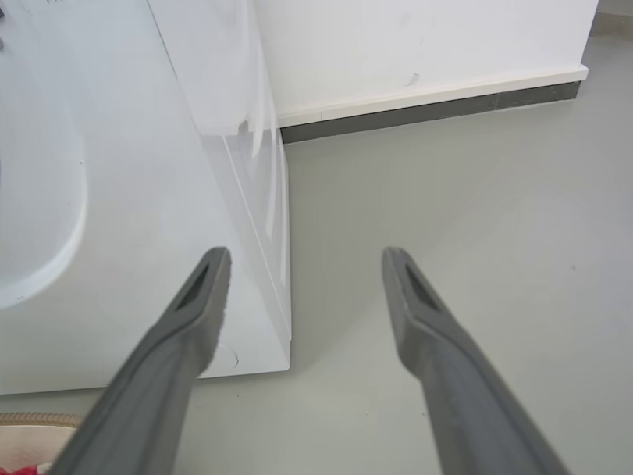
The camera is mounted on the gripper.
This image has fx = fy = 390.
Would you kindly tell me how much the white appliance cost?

The photo can't tell me that.

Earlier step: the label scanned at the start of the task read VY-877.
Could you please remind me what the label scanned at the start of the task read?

VY-877

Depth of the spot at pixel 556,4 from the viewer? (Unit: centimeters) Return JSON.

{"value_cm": 75.3}

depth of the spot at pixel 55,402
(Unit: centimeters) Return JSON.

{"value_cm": 52.8}

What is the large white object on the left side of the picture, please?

A washing machine

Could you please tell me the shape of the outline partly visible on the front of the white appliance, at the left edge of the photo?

Round, like a circle

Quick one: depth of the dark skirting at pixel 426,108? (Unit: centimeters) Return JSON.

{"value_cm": 89.4}

